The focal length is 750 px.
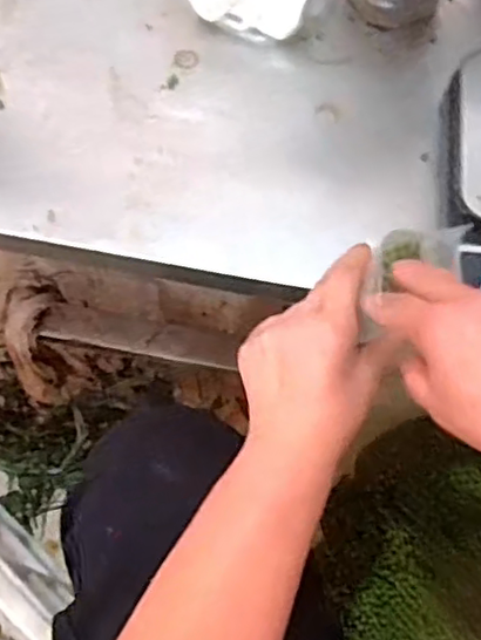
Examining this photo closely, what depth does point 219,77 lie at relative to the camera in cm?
60.3

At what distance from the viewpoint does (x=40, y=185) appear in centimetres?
56.4

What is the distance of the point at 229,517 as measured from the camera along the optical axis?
39.0 cm

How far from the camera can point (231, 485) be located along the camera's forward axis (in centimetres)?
41.2

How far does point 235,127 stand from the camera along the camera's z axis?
1.916ft

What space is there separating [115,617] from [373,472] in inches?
12.57

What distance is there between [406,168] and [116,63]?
0.241 m

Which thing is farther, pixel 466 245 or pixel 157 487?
pixel 466 245

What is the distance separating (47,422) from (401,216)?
1.888 ft

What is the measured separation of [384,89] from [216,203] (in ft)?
0.540

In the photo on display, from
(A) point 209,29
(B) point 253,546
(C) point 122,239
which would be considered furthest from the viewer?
(A) point 209,29

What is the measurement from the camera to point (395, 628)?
62.0 centimetres

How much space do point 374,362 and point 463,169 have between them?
15.9 centimetres

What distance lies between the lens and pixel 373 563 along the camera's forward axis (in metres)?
0.643

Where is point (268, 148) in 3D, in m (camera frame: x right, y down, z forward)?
(0.023, -0.130, 0.575)

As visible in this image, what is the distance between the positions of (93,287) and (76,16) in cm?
42.8

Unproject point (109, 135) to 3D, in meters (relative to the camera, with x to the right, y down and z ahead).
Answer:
(-0.095, -0.137, 0.579)

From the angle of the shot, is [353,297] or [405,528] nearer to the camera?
[353,297]

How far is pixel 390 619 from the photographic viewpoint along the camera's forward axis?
0.624 m

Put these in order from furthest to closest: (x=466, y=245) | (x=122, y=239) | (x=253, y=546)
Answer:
1. (x=122, y=239)
2. (x=466, y=245)
3. (x=253, y=546)

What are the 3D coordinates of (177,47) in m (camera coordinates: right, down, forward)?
(-0.048, -0.216, 0.616)

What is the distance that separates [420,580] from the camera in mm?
628

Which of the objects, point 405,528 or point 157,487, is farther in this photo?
point 405,528
